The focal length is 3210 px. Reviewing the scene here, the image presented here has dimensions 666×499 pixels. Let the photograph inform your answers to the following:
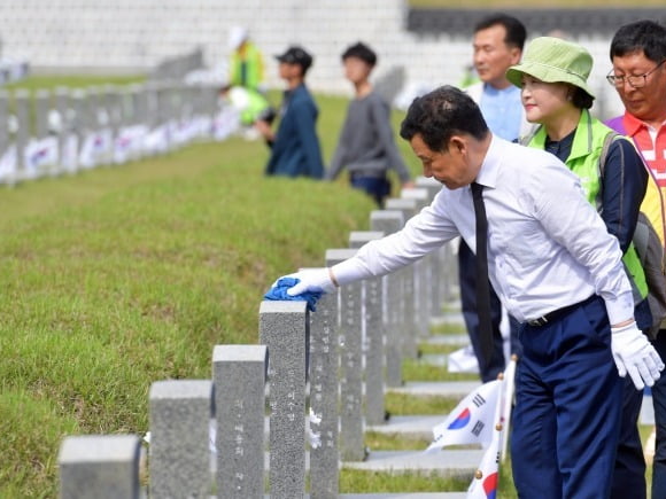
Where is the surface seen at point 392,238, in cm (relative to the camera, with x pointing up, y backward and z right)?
(4, -1083, 20)

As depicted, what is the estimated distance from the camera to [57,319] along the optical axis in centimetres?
1309

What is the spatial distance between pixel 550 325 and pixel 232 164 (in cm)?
2481

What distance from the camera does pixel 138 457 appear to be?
23.8 feet

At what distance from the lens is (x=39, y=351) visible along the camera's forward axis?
11.6m

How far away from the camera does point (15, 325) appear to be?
41.5ft

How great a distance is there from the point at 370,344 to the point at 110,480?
322 inches

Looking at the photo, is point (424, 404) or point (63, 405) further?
point (424, 404)

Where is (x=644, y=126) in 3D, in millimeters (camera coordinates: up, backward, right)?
(467, -12182, 1184)

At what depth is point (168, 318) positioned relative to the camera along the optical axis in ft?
46.1

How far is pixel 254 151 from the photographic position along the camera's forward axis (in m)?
46.7

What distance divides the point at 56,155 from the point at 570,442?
31.5m

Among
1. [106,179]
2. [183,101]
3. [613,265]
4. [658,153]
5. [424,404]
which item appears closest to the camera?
[613,265]

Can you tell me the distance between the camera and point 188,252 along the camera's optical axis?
1777 cm

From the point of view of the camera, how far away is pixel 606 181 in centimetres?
1070

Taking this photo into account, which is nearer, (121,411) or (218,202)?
(121,411)

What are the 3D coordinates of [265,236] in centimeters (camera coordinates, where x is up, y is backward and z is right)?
(8, -1975, -41)

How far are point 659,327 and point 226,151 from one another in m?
39.3

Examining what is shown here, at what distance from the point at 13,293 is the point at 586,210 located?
484 cm

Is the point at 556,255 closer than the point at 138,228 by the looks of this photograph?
Yes

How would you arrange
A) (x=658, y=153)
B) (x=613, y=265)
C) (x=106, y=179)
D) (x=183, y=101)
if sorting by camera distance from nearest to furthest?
(x=613, y=265)
(x=658, y=153)
(x=106, y=179)
(x=183, y=101)

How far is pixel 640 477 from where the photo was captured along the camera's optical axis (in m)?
11.2

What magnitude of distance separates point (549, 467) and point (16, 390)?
6.04 feet
